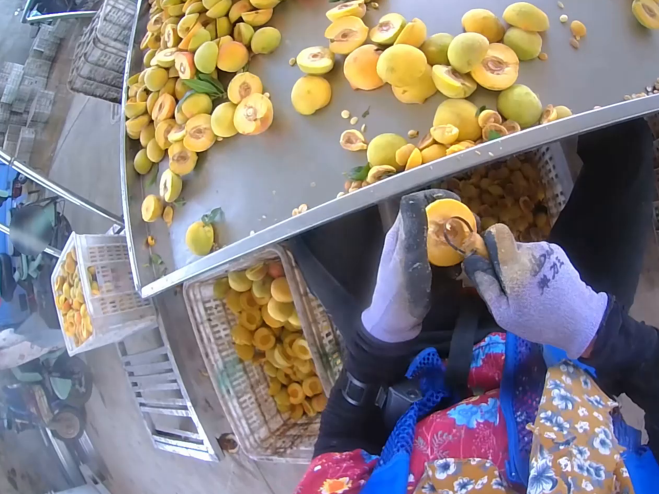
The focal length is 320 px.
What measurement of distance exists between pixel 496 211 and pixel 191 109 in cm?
65.3

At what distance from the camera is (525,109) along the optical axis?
314 mm

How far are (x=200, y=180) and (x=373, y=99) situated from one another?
0.356 meters

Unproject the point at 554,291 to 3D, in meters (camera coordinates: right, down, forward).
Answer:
(0.178, 0.036, 0.208)

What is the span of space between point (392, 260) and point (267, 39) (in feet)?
1.598

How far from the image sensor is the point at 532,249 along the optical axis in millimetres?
224

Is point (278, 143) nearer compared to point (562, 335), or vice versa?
point (562, 335)

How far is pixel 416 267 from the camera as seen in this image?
0.833ft

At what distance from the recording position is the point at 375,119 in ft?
1.409

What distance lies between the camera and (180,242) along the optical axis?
0.607m

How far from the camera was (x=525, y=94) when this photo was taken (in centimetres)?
30.9

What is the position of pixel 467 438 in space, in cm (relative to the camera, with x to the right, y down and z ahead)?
(12.1, 17.8, 23.6)

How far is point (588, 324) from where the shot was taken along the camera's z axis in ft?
0.642

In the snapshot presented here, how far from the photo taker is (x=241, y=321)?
0.859 m

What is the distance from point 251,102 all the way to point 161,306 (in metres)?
0.876

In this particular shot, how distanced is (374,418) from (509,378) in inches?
6.22

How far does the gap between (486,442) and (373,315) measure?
0.166 m

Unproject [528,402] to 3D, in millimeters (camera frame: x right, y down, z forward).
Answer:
(186, 152, 239)

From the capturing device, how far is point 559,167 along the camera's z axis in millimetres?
451
